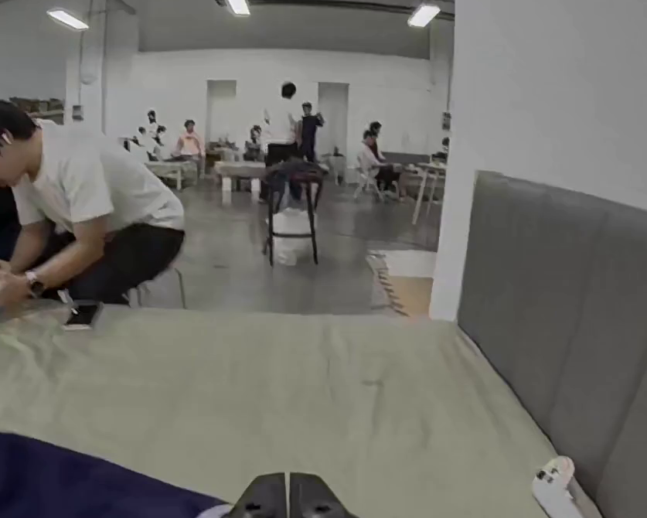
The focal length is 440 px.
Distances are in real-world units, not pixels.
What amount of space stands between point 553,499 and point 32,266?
143.2 centimetres

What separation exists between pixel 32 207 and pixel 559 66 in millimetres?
1400

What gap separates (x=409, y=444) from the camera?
0.606m

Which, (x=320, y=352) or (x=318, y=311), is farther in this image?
(x=318, y=311)

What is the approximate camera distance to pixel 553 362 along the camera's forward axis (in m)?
0.633

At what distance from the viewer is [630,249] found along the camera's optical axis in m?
0.479

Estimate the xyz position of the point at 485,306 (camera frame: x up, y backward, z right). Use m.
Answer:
(-0.100, -0.921, 0.356)

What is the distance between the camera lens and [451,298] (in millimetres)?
1369

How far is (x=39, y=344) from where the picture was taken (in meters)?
0.800

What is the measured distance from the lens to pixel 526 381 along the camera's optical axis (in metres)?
0.709

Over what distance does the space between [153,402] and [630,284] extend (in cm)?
72.2

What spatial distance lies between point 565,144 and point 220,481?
2.591 feet

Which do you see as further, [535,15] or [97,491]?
[535,15]

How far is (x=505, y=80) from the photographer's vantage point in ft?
3.222

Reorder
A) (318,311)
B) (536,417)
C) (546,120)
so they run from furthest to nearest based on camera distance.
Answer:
(318,311), (546,120), (536,417)

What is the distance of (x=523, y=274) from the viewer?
0.765 m

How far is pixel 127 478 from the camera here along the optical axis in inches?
17.66

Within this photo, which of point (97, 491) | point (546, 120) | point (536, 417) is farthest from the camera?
point (546, 120)

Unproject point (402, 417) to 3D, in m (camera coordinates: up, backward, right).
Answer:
(-0.255, -0.676, 0.130)

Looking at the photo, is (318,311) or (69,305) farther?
(318,311)

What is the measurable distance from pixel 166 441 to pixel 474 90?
47.10 inches

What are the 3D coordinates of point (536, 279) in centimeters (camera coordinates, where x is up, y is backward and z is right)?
(-3.1, -71.2, 37.2)

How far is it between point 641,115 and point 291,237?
279.6cm
